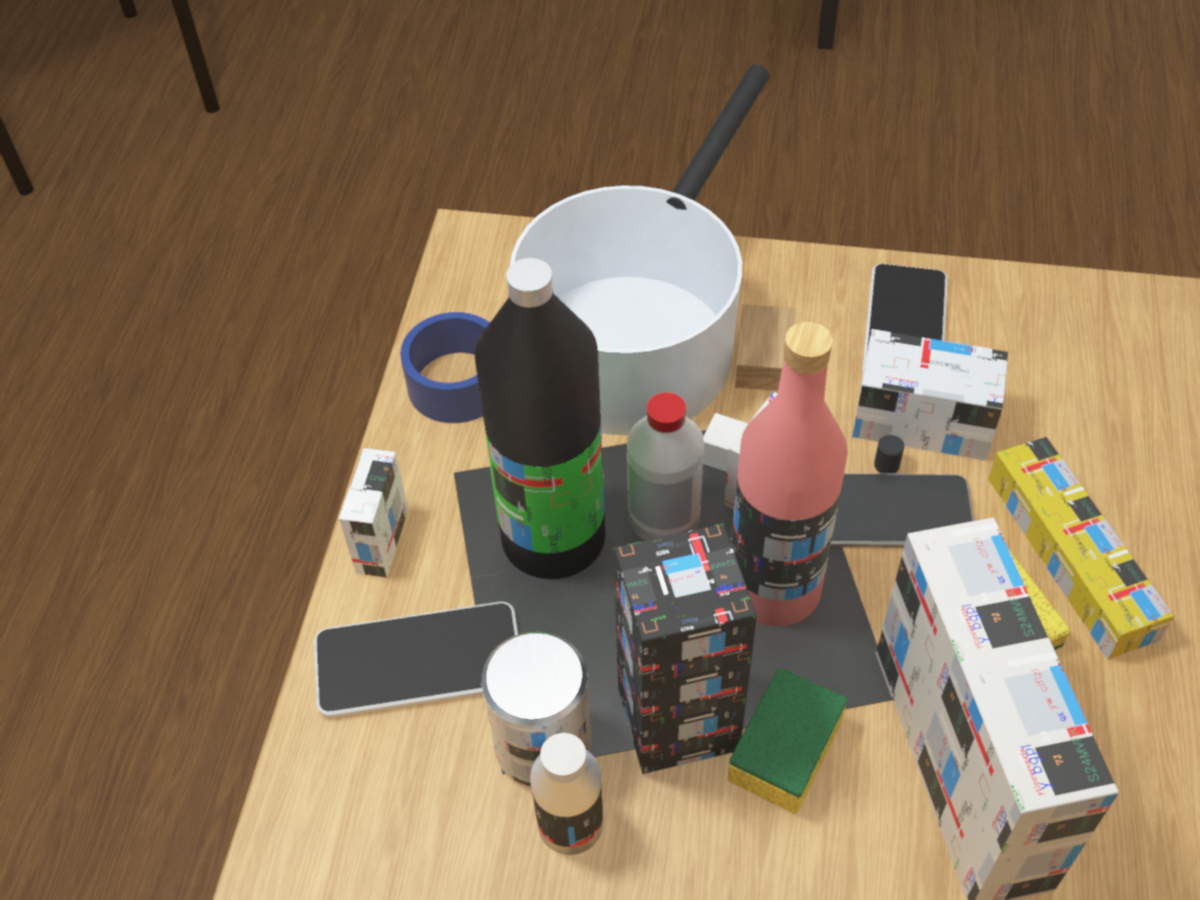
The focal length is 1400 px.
What distance is the box at pixel (990,715) from the camera at? Use metres.
0.88
What distance is the block at pixel (762,346) from the camera at? Use metres.
1.26
What distance is the surface at (670,170) from the camera at? Use metres.
2.58
